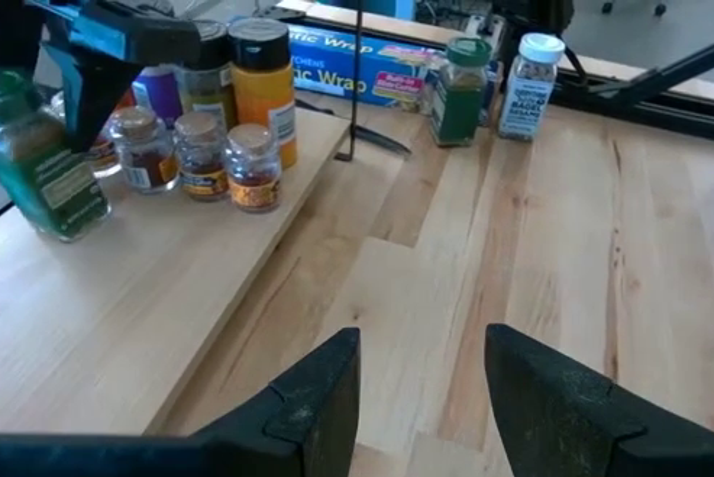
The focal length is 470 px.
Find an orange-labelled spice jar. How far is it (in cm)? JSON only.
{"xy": [261, 70], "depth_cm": 34.0}
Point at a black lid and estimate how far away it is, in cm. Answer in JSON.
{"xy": [258, 34], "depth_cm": 33.4}
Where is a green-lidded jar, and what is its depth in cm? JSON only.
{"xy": [45, 176], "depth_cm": 29.3}
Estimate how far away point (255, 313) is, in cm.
35.8
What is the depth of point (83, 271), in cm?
31.5
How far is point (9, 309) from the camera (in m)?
0.290
